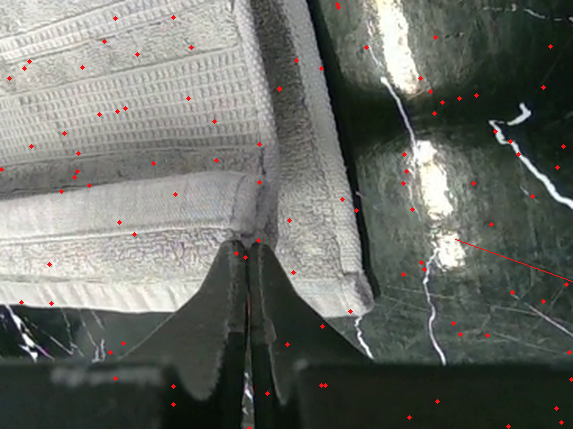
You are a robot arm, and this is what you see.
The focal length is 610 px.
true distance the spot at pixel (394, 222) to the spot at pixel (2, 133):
17.8 cm
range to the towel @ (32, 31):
22.5 cm
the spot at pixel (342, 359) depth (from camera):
8.0 cm
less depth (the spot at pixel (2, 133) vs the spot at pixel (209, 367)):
The spot at pixel (209, 367)
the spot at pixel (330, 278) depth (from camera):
20.7 cm
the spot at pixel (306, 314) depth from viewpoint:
9.9 cm
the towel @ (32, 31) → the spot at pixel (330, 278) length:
14.5 cm
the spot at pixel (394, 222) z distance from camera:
18.9 cm
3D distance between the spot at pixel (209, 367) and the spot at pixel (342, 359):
1.7 cm
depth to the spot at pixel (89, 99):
22.4 cm
